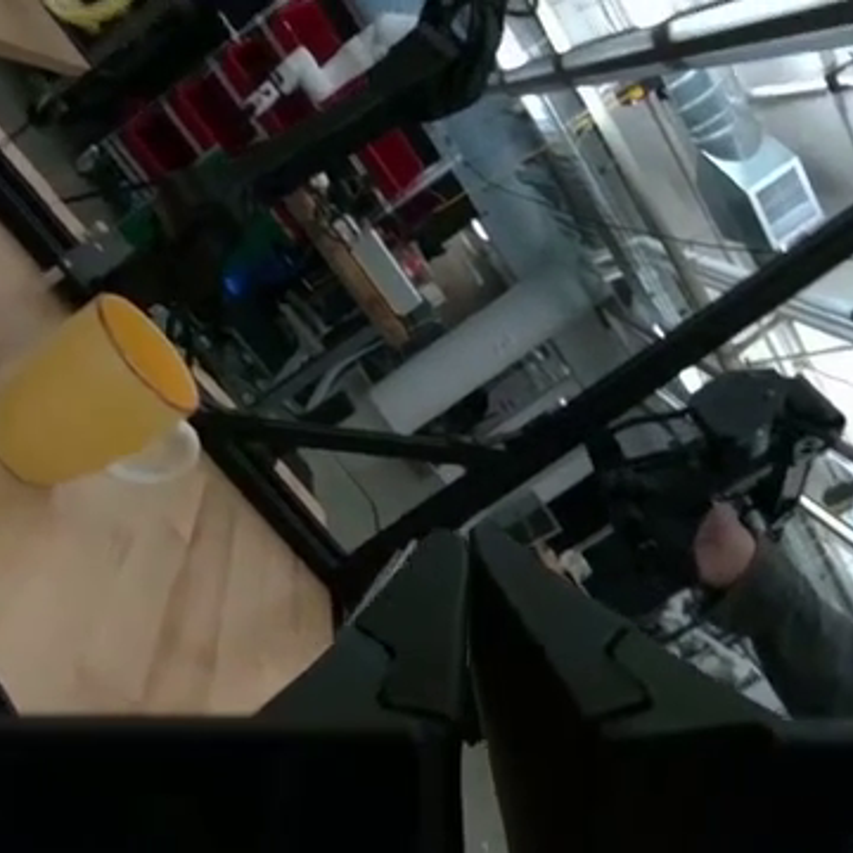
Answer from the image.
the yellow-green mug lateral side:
left
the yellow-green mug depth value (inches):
17.0
